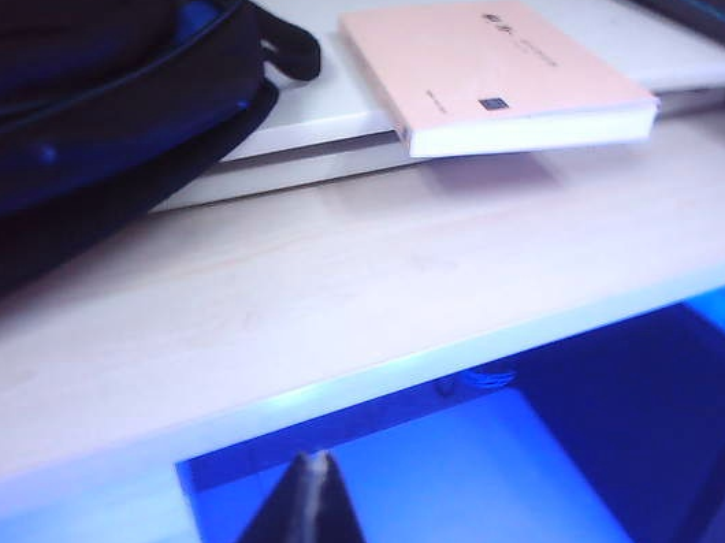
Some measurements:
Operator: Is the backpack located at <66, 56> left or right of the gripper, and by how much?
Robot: left 0.132 meters
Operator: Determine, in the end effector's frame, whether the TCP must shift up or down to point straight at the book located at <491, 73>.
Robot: down
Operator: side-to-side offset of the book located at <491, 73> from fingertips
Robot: right 0.080 meters
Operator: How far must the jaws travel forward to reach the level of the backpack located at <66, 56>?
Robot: approximately 0.213 meters
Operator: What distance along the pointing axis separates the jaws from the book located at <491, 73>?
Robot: approximately 0.338 meters
